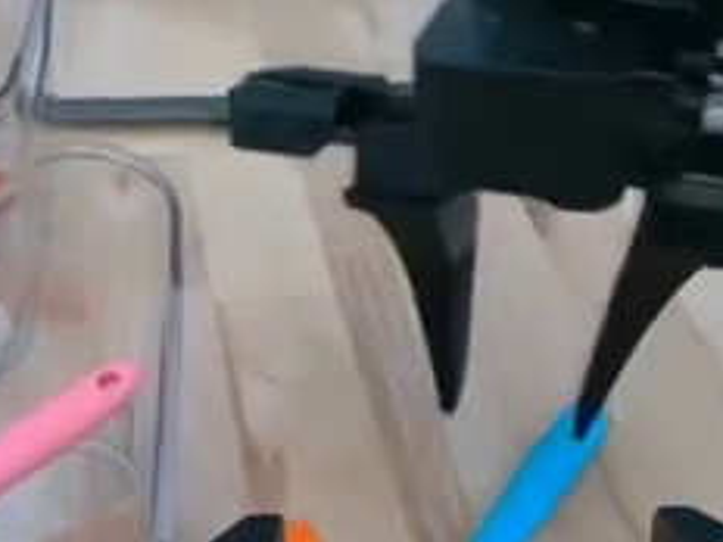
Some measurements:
Query: At what distance from the camera does the point at (543, 116) appear? Roughly is fine. Write numbers in words.
Result: nine inches
Query: The point at (129, 484) and the point at (649, 235): which of them is farther from the lens?
Result: the point at (129, 484)
Query: From the camera, how far is the point at (512, 496)? Roughly is fine. Write numbers in words.
Result: twelve inches
